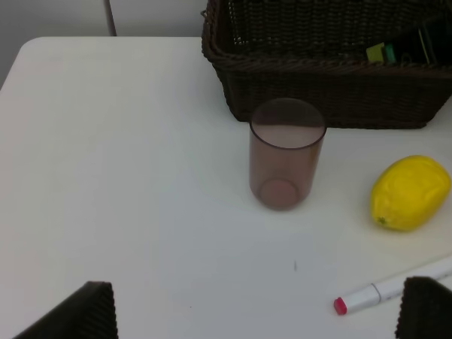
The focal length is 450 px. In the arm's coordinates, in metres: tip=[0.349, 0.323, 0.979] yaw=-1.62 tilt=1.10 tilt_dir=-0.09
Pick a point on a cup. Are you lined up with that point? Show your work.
Cup: pixel (287, 154)
Where the gripper would land if it went straight down: below the image
Error right in the image ≈ 0.047 m
Error up in the image ≈ 0.207 m
Image right, in the arm's axes = (cos(yaw), sin(yaw)) = (cos(-1.62), sin(-1.62)) = (-0.049, -0.999)
Image up, in the arm's axes = (-sin(yaw), cos(yaw)) = (0.999, -0.049)
Move = error right × image right + error up × image up = 0.047 × (-0.049, -0.999) + 0.207 × (0.999, -0.049) = (0.204, -0.057) m
Target = tip + move = (0.349, 0.323) + (0.204, -0.057) = (0.553, 0.266) m
Length of the move = √(0.204² + (-0.057)²) = 0.212 m
Lined up (within 0.02 m)? 0.212 ≥ 0.02, so no
